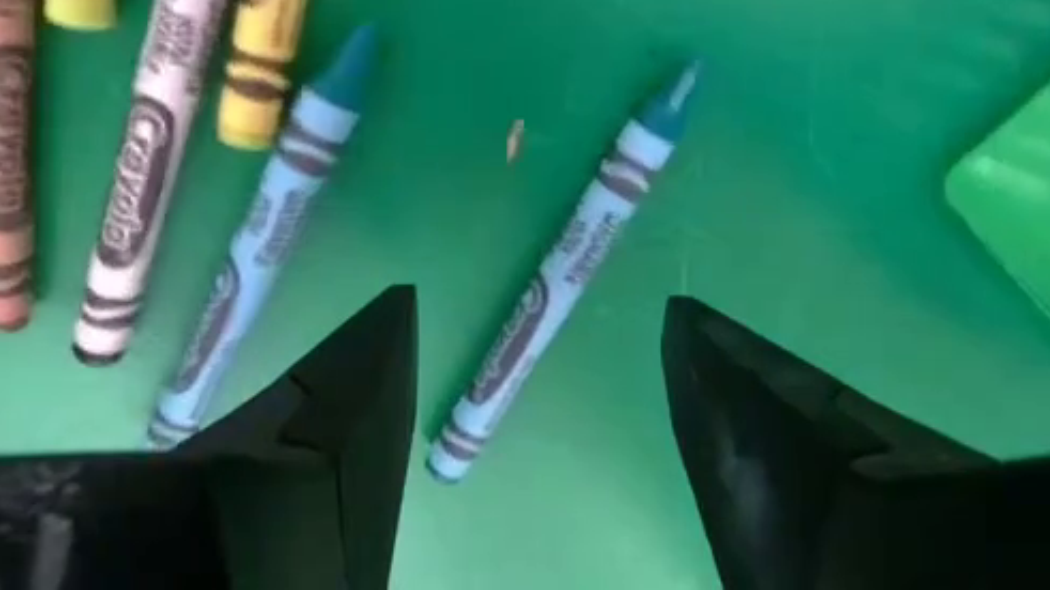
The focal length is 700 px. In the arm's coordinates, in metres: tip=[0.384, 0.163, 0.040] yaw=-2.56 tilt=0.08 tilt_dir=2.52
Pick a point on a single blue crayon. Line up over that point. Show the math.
Single blue crayon: at (563, 296)
Where the gripper would land: (537, 299)
Error right in the picture ~ 0.005 m
Error up in the picture ~ 0.000 m
Picture right, in the arm's axes = (cos(yaw), sin(yaw)) = (cos(-2.56), sin(-2.56)) = (-0.836, -0.549)
Picture up, in the arm's axes = (-sin(yaw), cos(yaw)) = (0.549, -0.836)
Move = error right * picture right + error up * picture up = 0.005 * (-0.836, -0.549) + 0.000 * (0.549, -0.836) = (-0.004, -0.003) m
New position = tip + move = (0.384, 0.163) + (-0.004, -0.003) = (0.380, 0.160) m
Distance to move = sqrt((-0.004)**2 + (-0.003)**2) = 0.005 m
Lined up to begin with (within 0.02 m)? 0.005 < 0.02, so yes
